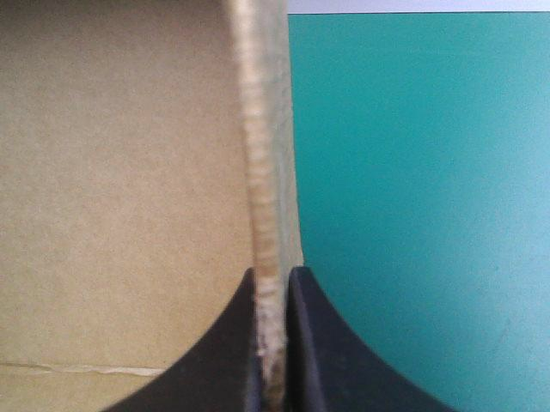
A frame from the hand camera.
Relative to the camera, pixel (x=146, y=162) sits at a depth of 19.0 cm.
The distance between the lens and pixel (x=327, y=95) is 45.5 cm.
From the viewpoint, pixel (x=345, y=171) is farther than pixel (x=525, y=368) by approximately 13.0 cm.
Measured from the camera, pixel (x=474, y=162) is 35.7 cm away.
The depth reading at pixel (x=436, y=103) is 39.6 cm.
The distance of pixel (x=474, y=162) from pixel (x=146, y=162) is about 27.9 cm.
